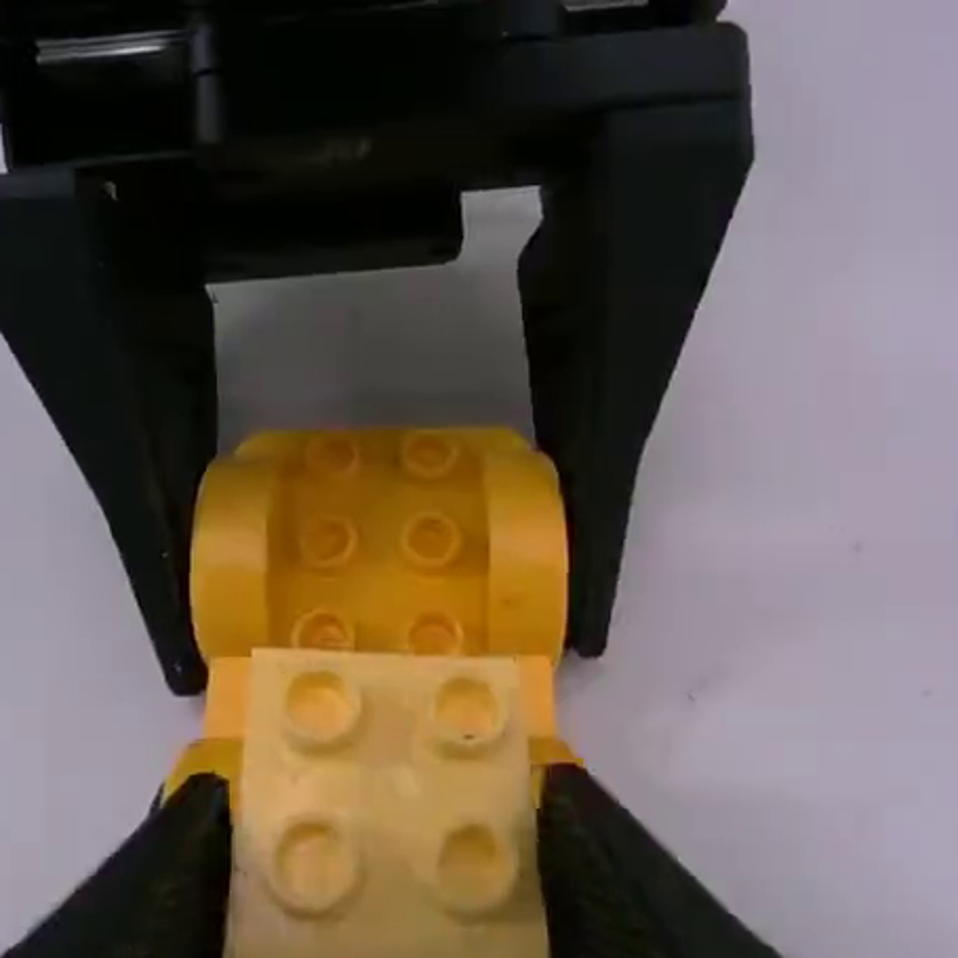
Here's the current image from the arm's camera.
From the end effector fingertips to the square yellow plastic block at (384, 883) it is 1.0 centimeters.
